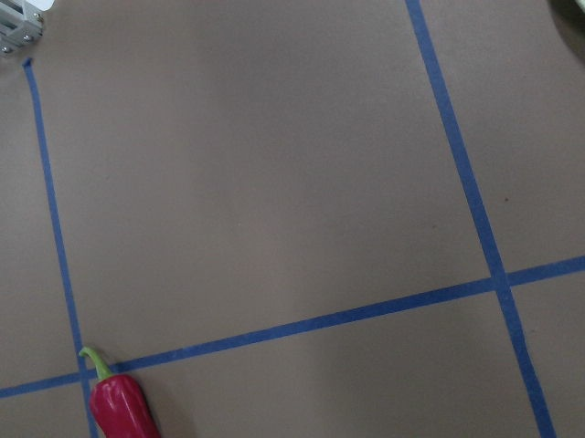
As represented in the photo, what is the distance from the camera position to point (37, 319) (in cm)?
44.7

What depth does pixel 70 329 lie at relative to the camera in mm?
432

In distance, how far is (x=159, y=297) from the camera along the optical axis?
40.1cm

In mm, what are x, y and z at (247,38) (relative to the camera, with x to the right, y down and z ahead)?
(-42, -166, 390)

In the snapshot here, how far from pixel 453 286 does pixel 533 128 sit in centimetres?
13.1

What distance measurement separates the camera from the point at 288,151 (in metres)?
0.370

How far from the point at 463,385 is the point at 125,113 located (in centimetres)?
39.3

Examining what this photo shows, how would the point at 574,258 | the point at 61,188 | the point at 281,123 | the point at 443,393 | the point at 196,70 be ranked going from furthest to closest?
the point at 61,188, the point at 196,70, the point at 281,123, the point at 443,393, the point at 574,258

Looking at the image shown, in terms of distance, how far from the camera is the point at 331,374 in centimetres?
34.5

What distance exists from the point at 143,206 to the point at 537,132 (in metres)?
0.346

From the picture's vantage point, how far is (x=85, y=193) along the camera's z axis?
0.437 meters

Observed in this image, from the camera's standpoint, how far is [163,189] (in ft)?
1.338

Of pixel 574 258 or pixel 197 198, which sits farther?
pixel 197 198

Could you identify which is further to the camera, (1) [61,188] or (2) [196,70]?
(1) [61,188]

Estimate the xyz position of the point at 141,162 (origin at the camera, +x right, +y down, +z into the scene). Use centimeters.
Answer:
(-15.0, -5.4, 41.8)

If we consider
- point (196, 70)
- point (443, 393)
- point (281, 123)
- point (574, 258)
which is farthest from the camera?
point (196, 70)

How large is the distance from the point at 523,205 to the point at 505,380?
0.419ft

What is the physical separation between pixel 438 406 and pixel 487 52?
0.273 metres

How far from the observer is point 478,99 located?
0.323 m

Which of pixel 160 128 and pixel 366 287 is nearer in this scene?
pixel 366 287

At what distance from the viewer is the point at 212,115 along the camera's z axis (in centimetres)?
39.6

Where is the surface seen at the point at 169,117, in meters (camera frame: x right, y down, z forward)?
(-0.120, -0.098, 0.411)

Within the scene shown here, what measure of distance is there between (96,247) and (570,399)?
1.400ft
